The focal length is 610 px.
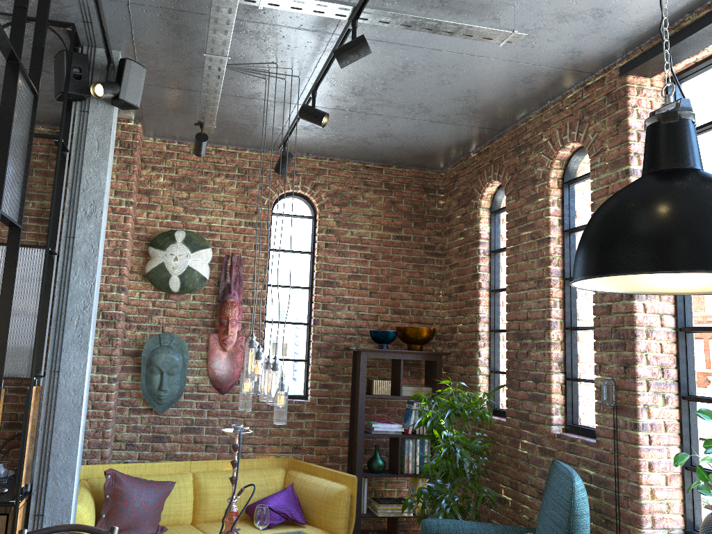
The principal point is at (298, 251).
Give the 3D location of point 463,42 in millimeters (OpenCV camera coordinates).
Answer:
(894, -1132, 3317)

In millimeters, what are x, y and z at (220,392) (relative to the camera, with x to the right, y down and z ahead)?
(-622, 1136, 4927)

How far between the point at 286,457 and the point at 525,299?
227 cm

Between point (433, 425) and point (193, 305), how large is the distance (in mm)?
2099

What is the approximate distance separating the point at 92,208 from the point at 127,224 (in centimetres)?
117

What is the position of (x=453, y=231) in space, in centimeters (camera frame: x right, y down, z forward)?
(135, -17, 529)

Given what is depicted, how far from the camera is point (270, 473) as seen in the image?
4739mm

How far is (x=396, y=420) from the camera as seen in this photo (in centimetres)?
519

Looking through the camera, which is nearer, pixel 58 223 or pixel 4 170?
pixel 4 170

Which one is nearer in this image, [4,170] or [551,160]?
[4,170]

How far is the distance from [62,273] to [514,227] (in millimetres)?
3005

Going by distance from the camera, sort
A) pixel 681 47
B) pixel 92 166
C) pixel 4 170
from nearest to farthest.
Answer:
pixel 4 170 < pixel 681 47 < pixel 92 166

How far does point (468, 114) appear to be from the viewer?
430 centimetres

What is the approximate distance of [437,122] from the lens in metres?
4.47

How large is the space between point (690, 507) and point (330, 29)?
9.93 feet

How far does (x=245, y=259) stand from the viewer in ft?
16.8

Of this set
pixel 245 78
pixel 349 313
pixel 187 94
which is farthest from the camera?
pixel 349 313

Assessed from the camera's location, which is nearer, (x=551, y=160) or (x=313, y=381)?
(x=551, y=160)

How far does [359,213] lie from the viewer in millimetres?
5389

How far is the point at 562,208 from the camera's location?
3961 mm

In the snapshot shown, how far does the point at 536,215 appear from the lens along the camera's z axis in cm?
407

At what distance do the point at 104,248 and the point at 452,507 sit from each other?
9.83 feet

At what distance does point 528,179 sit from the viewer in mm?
4203
